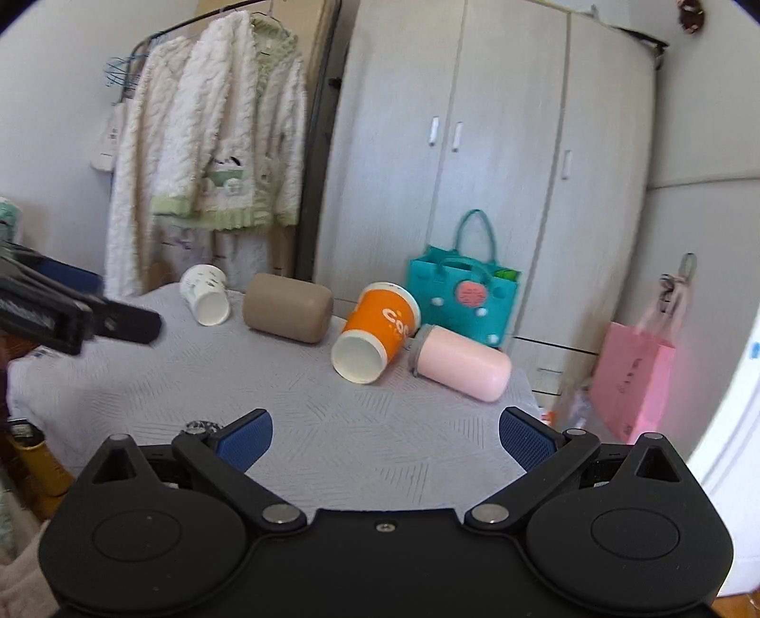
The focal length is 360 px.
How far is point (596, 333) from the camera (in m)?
1.082
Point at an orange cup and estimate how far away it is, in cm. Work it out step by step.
Pixel: (375, 333)
Opposite edges: (347, 318), (400, 349)
Size in the image = sqrt((400 - 347)^2 + (349 - 318)^2) = 61 px
Real size ≈ 7.0 cm
Depth = focal length * real size / size in the image = 360 * 7.0 / 61 = 41.3 cm
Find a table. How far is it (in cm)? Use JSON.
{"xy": [332, 428], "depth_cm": 30.7}
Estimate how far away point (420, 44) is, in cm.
83.7
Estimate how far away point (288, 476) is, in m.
0.244
